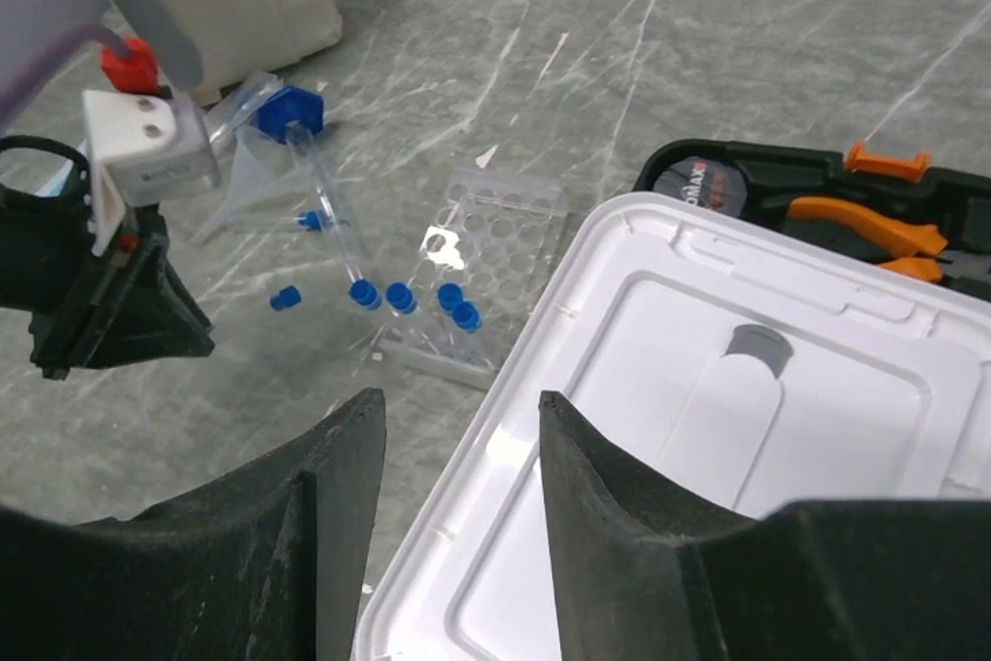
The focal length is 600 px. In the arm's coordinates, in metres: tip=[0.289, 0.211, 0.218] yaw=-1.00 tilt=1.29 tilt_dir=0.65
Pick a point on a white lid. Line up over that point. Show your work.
White lid: pixel (895, 413)
Where the gripper would land: (576, 505)
Error right in the image ≈ 0.155 m
Error up in the image ≈ 0.032 m
Image right, in the arm's axes = (cos(yaw), sin(yaw)) = (cos(-1.00), sin(-1.00)) = (0.540, -0.841)
Image up, in the arm's axes = (-sin(yaw), cos(yaw)) = (0.841, 0.540)
Move = error right × image right + error up × image up = 0.155 × (0.540, -0.841) + 0.032 × (0.841, 0.540) = (0.111, -0.113) m
Goal = tip + move = (0.289, 0.211) + (0.111, -0.113) = (0.400, 0.098) m
Distance to move = √(0.111² + (-0.113)²) = 0.158 m
Already lined up (within 0.02 m)? 0.158 ≥ 0.02, so no
